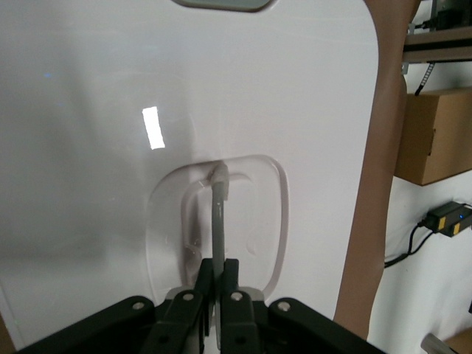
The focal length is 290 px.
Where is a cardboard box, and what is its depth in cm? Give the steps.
Location: (435, 153)
Endpoints: (433, 91), (433, 181)
Size in pixels = 181 - 91 = 90 px
True size ≈ 17.2 cm
Depth = focal length · true size / size in pixels = 290 · 17.2 / 90 = 55.4 cm
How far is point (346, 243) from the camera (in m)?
0.284
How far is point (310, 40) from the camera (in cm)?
19.9
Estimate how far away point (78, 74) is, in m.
0.143
